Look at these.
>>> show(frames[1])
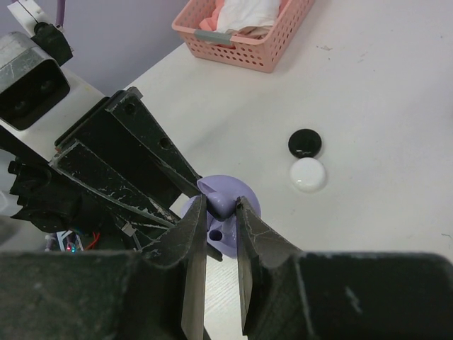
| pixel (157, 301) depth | 4.3 cm |
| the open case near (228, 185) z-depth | 15.7 cm |
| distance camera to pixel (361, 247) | 34.2 cm |
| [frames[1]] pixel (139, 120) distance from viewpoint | 18.6 cm |
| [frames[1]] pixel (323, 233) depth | 36.3 cm |
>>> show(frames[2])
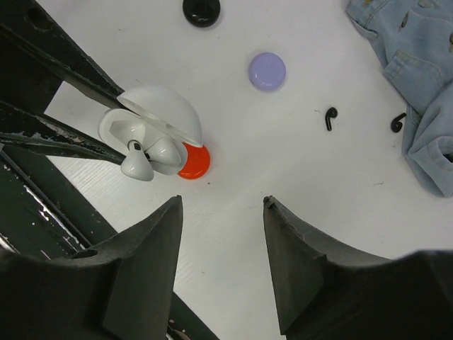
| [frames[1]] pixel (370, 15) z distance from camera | 49.3 cm |
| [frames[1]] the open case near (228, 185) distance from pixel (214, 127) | 35.0 cm |
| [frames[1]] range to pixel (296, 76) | 48.6 cm |
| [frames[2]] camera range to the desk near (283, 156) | 37.5 cm |
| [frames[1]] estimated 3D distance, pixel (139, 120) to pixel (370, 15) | 50.7 cm |
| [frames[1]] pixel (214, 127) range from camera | 49.5 cm |
